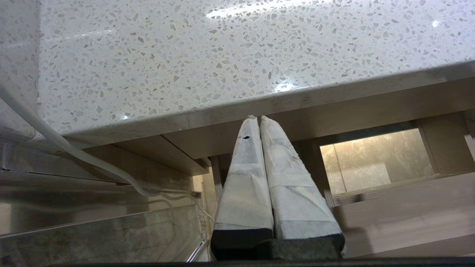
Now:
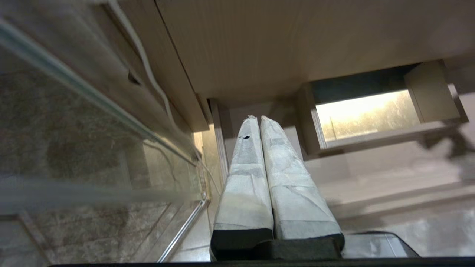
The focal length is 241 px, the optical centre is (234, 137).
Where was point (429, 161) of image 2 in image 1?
[443, 213]
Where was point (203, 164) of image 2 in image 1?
[203, 202]
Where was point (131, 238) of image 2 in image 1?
out of view
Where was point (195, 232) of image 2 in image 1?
out of view
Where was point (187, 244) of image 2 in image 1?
out of view
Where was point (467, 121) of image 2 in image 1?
out of view
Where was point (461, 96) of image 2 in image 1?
out of view
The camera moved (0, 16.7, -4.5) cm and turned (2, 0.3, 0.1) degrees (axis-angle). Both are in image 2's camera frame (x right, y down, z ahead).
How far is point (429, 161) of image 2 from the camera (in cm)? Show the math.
In image 1: (443, 213)
Lens distortion: small
Without the rotation = (443, 213) rotated by (-2, -0.3, -0.1) degrees = (443, 222)
Disparity in y = 222 - 161 = 61 px
Pixels from centre = 222 - 137 = 85 px
Depth = (focal length * move down - pixels from centre * move ahead) / disparity = (241 * 16.7 - 85 * (-4.5)) / 61 = (4024.7 - (-382.5)) / 61 = 4407.2 / 61 = 72.2 cm
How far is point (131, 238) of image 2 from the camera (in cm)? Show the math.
In image 1: out of view, so can't triangulate
Depth by eye ~ 86.7 cm
